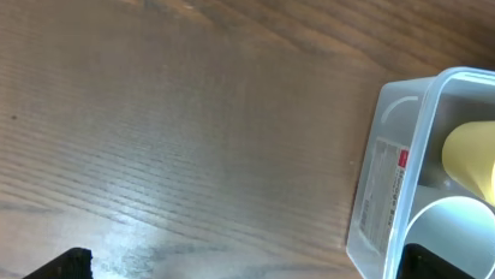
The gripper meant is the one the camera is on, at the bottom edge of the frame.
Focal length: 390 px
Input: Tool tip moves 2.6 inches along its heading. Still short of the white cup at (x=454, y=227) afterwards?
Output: Yep
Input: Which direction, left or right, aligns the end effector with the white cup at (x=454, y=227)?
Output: Right, that's it.
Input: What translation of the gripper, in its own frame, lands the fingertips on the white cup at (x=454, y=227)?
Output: The gripper should go 6.3 inches to the right, 4.6 inches down and 6.0 inches forward.
